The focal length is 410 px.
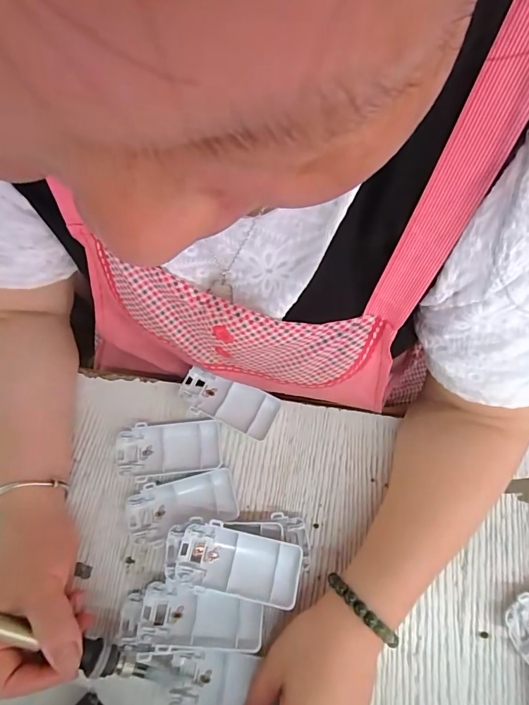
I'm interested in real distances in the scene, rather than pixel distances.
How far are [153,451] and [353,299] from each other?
239mm

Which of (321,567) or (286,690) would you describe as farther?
(321,567)

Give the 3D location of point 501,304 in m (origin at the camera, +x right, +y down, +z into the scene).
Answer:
(0.133, -0.027, 0.229)

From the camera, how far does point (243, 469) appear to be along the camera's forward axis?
1.248ft

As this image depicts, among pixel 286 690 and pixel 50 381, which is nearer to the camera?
pixel 286 690

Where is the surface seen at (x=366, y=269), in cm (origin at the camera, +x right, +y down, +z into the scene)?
(5.9, -4.8, 23.8)

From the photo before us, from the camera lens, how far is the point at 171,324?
32.5 centimetres

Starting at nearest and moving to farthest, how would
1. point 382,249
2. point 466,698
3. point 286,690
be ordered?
point 382,249
point 286,690
point 466,698

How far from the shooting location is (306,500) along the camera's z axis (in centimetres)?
37.1

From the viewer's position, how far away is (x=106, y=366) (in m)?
0.469

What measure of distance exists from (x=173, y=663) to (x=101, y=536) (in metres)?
0.115

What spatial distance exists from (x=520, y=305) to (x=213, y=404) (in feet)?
0.868

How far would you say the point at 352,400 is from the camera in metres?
0.352

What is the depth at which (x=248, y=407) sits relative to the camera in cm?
39.0

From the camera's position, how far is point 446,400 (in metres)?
0.345

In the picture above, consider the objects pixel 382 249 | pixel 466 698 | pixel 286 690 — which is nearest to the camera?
pixel 382 249

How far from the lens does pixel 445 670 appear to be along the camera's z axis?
12.81 inches

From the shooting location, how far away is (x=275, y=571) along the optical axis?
1.056 feet

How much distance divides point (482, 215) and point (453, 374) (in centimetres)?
12.9

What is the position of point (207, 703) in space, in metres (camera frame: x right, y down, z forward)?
(-0.044, 0.266, 0.312)

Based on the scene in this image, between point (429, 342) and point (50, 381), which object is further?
point (50, 381)

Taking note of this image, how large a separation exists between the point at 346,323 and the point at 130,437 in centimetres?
23.1
